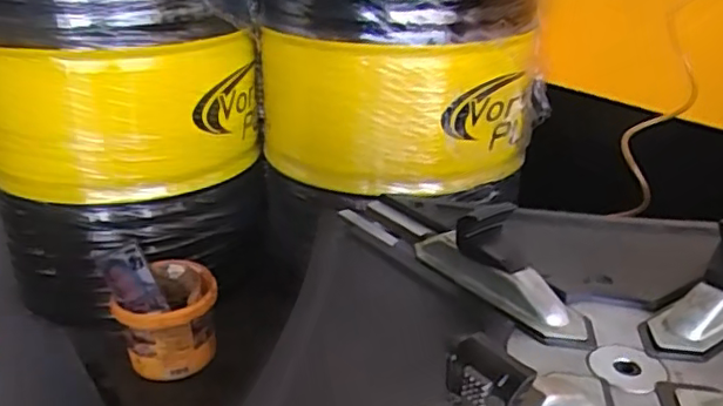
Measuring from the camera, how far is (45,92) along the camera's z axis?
1160 millimetres

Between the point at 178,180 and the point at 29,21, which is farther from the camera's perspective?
the point at 178,180

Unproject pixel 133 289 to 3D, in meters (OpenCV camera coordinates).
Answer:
(-0.393, 0.149, 1.189)

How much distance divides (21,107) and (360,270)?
802 millimetres

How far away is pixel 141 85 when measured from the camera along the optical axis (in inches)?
46.20

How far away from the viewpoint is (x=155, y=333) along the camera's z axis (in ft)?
3.842

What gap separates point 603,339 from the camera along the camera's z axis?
1.842 ft

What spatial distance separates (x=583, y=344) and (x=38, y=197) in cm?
104.3

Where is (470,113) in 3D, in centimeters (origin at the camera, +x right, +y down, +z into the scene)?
(19.4, -16.0, 123.0)

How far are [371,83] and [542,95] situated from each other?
0.424 m

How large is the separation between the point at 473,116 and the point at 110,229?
69.3 centimetres

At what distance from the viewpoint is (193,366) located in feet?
4.011

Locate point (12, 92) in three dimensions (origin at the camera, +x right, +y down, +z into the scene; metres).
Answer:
(-0.596, -0.189, 1.177)

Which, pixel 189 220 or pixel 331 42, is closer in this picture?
pixel 331 42

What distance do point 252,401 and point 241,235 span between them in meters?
0.948

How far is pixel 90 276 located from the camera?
50.70 inches

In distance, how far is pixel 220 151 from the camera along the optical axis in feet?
4.289

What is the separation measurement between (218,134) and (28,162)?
333 millimetres

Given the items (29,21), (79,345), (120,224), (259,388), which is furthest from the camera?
(79,345)

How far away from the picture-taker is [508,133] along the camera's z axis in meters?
1.326

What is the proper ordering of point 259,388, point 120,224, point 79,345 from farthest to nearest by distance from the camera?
point 79,345 > point 120,224 > point 259,388

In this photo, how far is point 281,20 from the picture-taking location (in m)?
1.265

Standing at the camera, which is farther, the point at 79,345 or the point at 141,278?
the point at 79,345
